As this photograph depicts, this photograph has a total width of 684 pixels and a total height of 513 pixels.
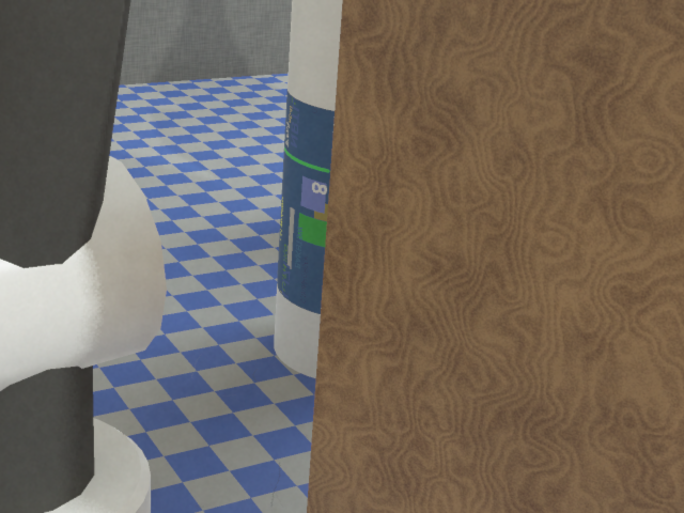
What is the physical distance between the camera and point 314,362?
636 mm

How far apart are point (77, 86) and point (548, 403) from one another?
18.0 cm

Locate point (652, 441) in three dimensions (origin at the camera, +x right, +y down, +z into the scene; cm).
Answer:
(8.7, 5.2, 32.0)

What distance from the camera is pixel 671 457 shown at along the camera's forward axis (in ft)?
1.045

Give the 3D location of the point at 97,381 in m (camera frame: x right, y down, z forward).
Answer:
(-0.133, 0.068, 0.620)

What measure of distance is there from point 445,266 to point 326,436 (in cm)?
8.2

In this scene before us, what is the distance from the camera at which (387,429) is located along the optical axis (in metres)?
0.370

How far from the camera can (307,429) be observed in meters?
0.590

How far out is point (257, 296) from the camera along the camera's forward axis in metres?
0.733

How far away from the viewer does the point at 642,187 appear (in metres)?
0.300

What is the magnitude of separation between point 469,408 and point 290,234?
288mm

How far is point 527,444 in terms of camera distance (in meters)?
0.343

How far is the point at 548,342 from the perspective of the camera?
328mm

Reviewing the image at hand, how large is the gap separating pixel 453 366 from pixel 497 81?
8.9cm

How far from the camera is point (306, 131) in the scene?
0.594 meters

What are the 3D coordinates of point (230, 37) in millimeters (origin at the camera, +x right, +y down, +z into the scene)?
(-120, -235, 1223)

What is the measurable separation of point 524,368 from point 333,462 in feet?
0.277

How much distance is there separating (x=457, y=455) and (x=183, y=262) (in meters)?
0.445
